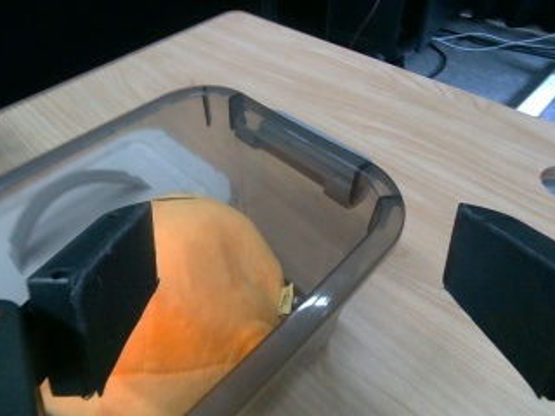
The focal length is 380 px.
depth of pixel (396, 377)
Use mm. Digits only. 239
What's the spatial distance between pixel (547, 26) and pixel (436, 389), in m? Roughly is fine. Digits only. 2.11
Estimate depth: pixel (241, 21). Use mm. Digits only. 615
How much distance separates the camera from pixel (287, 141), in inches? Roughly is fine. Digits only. 8
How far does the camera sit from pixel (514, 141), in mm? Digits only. 387
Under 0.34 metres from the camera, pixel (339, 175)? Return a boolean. True
